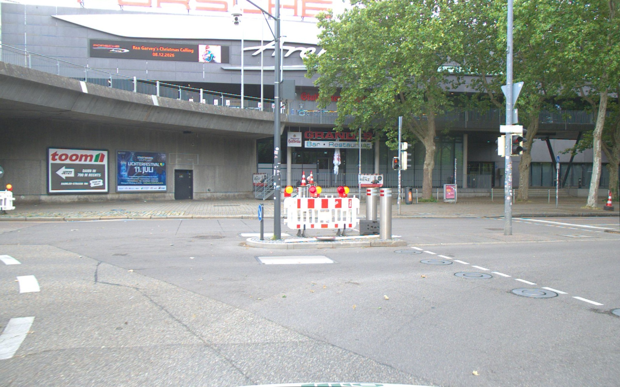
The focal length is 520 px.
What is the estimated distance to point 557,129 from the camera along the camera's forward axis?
144 ft

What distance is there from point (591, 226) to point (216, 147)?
91.6 feet

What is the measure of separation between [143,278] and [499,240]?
994 cm

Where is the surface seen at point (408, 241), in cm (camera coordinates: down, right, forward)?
(128, 245, 1367)

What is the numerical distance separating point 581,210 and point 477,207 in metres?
5.44

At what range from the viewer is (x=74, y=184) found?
107 ft

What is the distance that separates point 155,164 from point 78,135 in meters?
5.48

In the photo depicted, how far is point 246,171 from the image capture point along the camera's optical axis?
140 ft

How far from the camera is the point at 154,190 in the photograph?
36619 mm

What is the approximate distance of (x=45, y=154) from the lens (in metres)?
31.4

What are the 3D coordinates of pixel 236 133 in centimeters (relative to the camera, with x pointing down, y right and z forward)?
(-399, -580, 3860)

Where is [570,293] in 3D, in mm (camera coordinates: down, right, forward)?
(1506, 3896, 7945)

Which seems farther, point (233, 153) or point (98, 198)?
point (233, 153)

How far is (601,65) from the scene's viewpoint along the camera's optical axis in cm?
2521

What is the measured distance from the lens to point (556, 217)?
980 inches

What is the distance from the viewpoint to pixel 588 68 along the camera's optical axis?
2562cm

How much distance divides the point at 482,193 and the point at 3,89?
112 ft

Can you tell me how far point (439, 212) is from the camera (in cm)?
2830

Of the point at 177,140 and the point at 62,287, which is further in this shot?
the point at 177,140

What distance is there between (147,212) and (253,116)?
41.6 ft

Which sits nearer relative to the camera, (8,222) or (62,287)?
(62,287)

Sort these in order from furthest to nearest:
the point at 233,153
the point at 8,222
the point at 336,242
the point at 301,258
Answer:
the point at 233,153 → the point at 8,222 → the point at 336,242 → the point at 301,258

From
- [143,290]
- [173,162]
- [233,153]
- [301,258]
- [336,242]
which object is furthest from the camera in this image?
[233,153]
